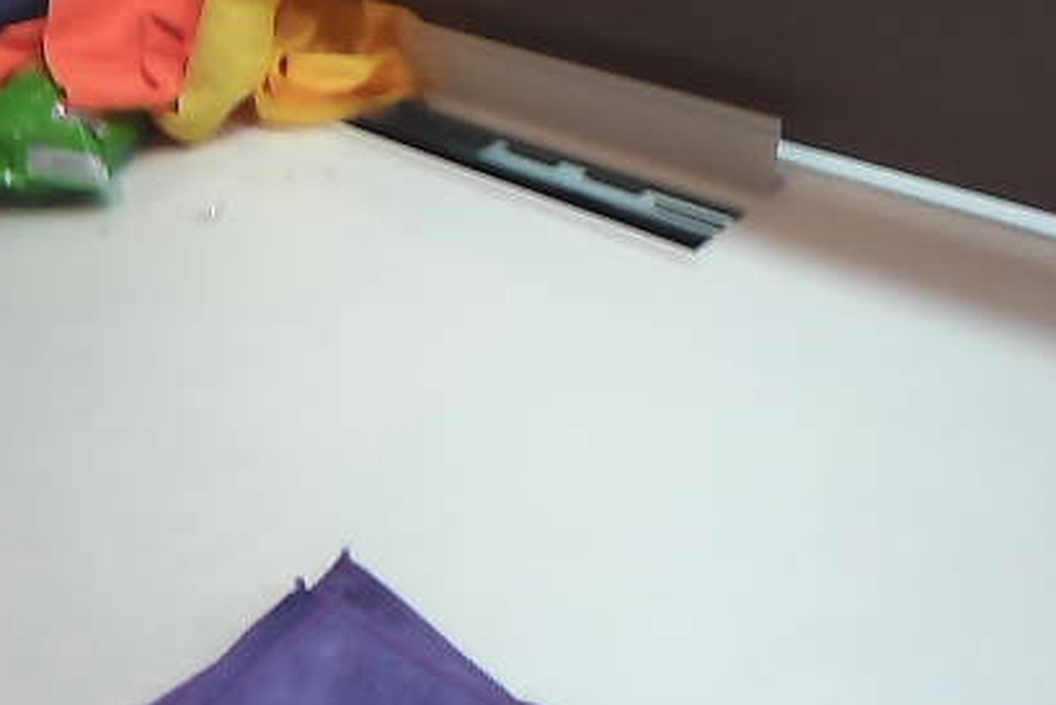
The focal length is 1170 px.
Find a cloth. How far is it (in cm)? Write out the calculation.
Pixel: (120, 42)
Edges: (42, 38), (194, 38)
Span in the image = 194 − 42 = 152 px
True span ≈ 11.1 cm
Depth = focal length × true span ÷ span in the image = 1170 × 11.1 ÷ 152 = 85.4 cm
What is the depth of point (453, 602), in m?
0.523
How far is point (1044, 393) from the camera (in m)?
0.618
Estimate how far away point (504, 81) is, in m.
0.924
